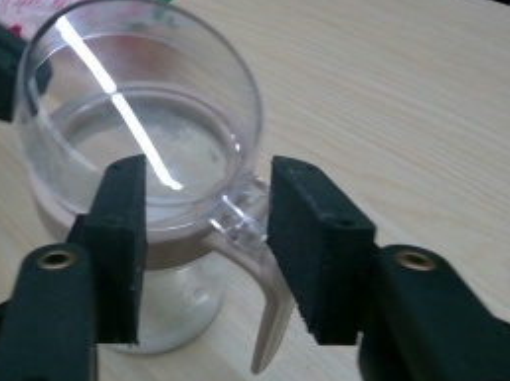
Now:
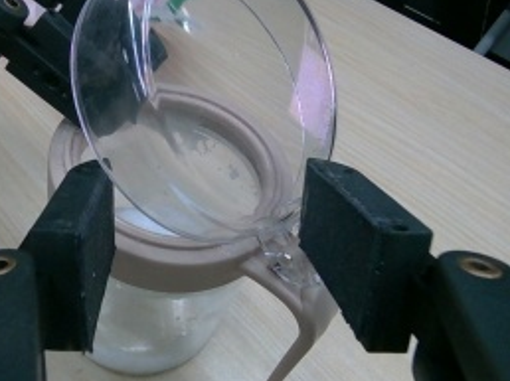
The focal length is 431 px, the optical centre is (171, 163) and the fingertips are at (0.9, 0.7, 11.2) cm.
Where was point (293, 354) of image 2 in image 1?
[266, 323]
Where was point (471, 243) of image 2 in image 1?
[489, 200]
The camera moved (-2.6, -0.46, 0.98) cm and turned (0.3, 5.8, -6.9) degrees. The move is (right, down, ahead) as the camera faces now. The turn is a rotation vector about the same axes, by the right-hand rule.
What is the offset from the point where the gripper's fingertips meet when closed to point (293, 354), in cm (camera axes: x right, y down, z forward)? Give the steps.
Match in image 1: (266, 323)
Lens distortion: small
Corrected for the turn = (266, 323) rotated by (-0.3, -5.8, 6.9) degrees = (202, 331)
Parallax in x = 202 - 293 = -91 px
Pixels from centre = 202 - 171 = 31 px
Depth = (focal length × move right - pixels from centre × move ahead) / parallax = (431 × (-2.6) - 31 × 0.98) / (-91) = (-1120.6 - 30.38) / (-91) = -1150.98 / (-91) = 12.6 cm
Right of the camera = (x - centre x) × depth / focal length = (293 - 171) × 12.6 / 431 = 3.6 cm
Down from the camera = (y - centre y) × depth / focal length = (354 - 163) × 12.6 / 431 = 5.6 cm
Offset = (right, down, depth) - fingertips = (3.6, 5.6, 12.6) - (0.9, 0.7, 11.2) = (2.7, 4.9, 1.4) cm
Between the fingers? no
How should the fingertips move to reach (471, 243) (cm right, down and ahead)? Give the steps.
Match in image 1: (489, 200)
Lens distortion: small
Corrected for the turn = (489, 200) rotated by (-0.3, -5.8, 6.9) degrees = (420, 233)
Parallax in x = 420 - 471 = -51 px
Pixels from centre = 420 - 171 = 249 px
Depth = (focal length × move right - pixels from centre × move ahead) / parallax = (431 × (-2.6) - 249 × 0.98) / (-51) = (-1120.6 - 244.02) / (-51) = -1364.62 / (-51) = 26.8 cm
Right of the camera ≈ 18.9 cm
Down from the camera ≈ 5.0 cm
Offset = (right, down, depth) - fingertips = (18.9, 5.0, 26.8) - (0.9, 0.7, 11.2) = (18.0, 4.3, 15.6) cm
Between the fingers? no
